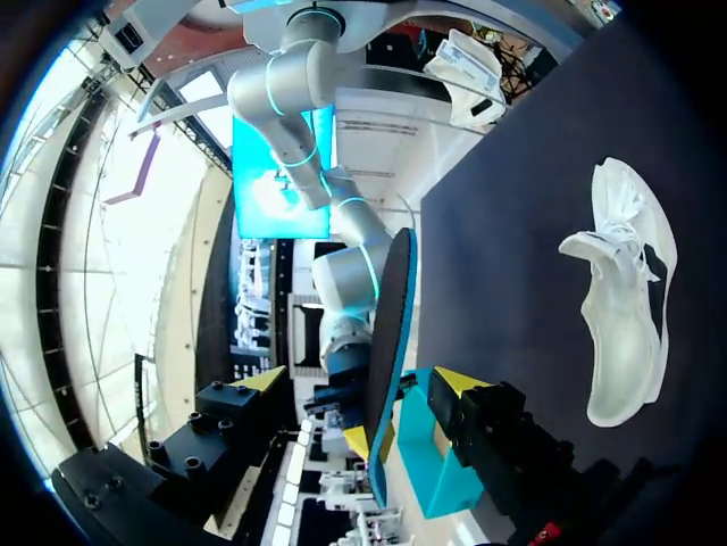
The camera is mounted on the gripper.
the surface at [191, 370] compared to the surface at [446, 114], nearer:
The surface at [446, 114]
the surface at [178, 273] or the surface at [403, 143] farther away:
The surface at [178, 273]
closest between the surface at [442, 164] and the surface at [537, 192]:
The surface at [537, 192]
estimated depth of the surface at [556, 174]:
0.27 m
